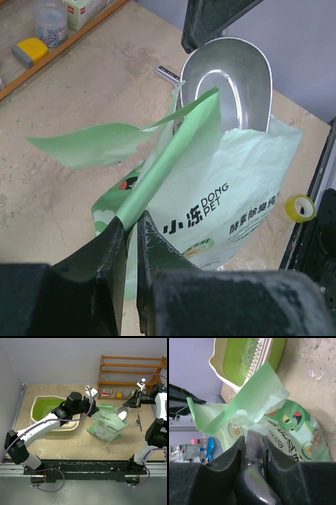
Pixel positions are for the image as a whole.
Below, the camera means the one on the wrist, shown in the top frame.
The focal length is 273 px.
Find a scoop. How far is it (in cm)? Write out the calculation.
Pixel: (232, 77)
Edges: (185, 83), (271, 85)
Size in the image = sqrt((271 - 185)^2 + (85 - 83)^2) = 86 px
True size ≈ 7.3 cm
Depth = focal length * true size / size in the image = 273 * 7.3 / 86 = 23.2 cm
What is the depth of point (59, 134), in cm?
45.1
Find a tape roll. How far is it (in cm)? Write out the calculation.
Pixel: (299, 207)
Edges: (296, 194), (304, 222)
Size in the image = sqrt((304 - 296)^2 + (222 - 194)^2) = 29 px
True size ≈ 4.8 cm
Depth = focal length * true size / size in the image = 273 * 4.8 / 29 = 45.2 cm
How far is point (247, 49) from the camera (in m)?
0.229
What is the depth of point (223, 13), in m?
0.218
